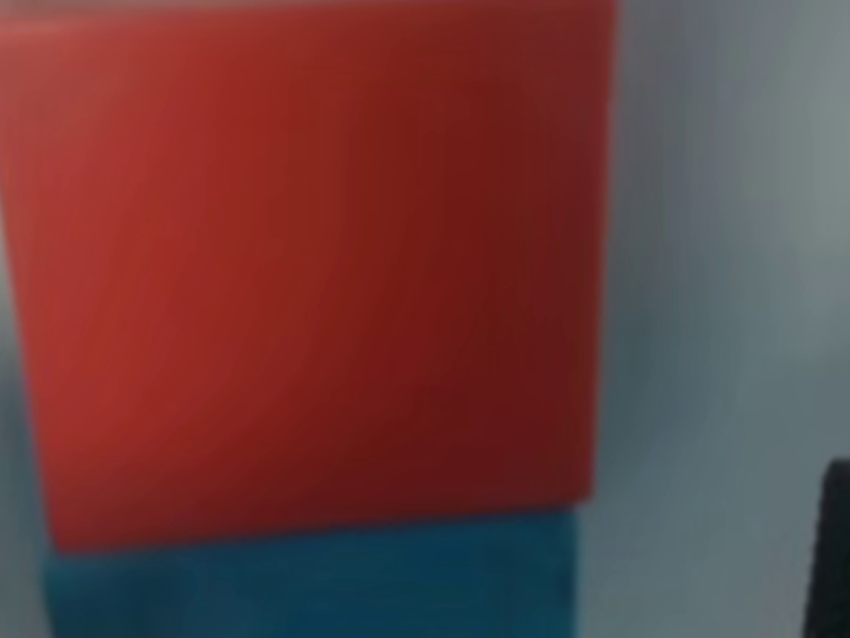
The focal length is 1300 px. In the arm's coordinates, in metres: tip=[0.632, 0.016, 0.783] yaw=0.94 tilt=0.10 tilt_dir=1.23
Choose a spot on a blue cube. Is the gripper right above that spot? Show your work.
Blue cube: pixel (314, 624)
Where the gripper would land: (364, 531)
Gap right in the picture: about -0.007 m
Gap up in the picture: about 0.006 m (as if seen from straight overhead; perspective puts the point's pixel below the landing spot)
Picture right, in the arm's axes = (cos(yaw), sin(yaw)) = (cos(0.94), sin(0.94)) = (0.590, 0.808)
Picture up, in the arm's axes = (-sin(yaw), cos(yaw)) = (-0.808, 0.590)
Move = gap right * picture right + gap up * picture up = -0.007 * (0.590, 0.808) + 0.006 * (-0.808, 0.590) = (-0.009, -0.002) m
Goal = tip + move = (0.632, 0.016) + (-0.009, -0.002) = (0.623, 0.014) m
Distance to move = sqrt((-0.009)^2 + (-0.002)^2) = 0.009 m
Lined up (within 0.02 m)? 0.009 < 0.02, so yes
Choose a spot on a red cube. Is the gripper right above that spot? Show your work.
Red cube: pixel (292, 207)
Where the gripper would land: (364, 531)
Gap right in the picture: about -0.009 m
Gap up in the picture: about 0.039 m
Picture right, in the arm's axes = (cos(yaw), sin(yaw)) = (cos(0.94), sin(0.94)) = (0.590, 0.808)
Picture up, in the arm's axes = (-sin(yaw), cos(yaw)) = (-0.808, 0.590)
Move = gap right * picture right + gap up * picture up = -0.009 * (0.590, 0.808) + 0.039 * (-0.808, 0.590) = (-0.037, 0.016) m
Goal = tip + move = (0.632, 0.016) + (-0.037, 0.016) = (0.595, 0.032) m
Distance to move = sqrt((-0.037)^2 + 0.016^2) = 0.040 m
Lined up (within 0.02 m)? 0.040 >= 0.02, so no
